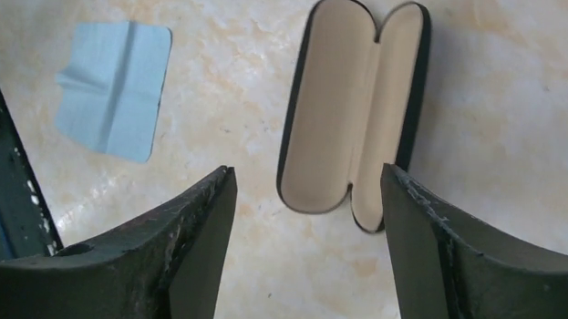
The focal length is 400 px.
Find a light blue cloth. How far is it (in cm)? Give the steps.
Pixel: (112, 76)
Edge pixels: (97, 150), (120, 23)
Apparent size = sqrt((120 - 97)**2 + (150 - 23)**2) = 129 px
Real size ~ 13.2 cm
Depth = focal length * real size / apparent size = 400 * 13.2 / 129 = 40.9 cm
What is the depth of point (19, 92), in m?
0.45
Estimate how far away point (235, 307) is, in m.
0.34
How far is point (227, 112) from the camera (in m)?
0.35
